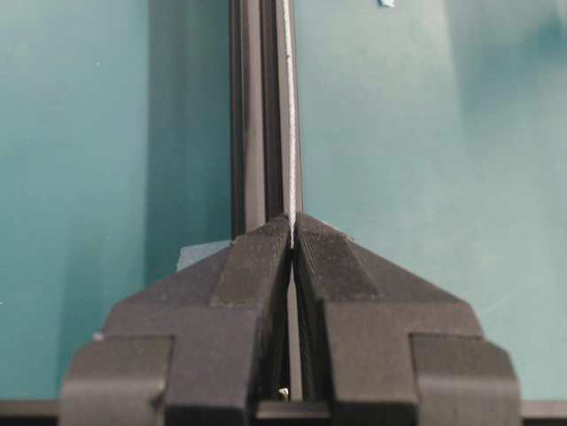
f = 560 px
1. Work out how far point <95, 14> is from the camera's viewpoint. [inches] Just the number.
8.5
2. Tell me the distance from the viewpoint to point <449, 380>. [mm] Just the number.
59
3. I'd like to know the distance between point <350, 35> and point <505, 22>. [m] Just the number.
0.086
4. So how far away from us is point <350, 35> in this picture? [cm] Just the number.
24.9
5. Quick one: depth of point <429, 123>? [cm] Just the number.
24.8
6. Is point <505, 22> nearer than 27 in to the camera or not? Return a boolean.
true
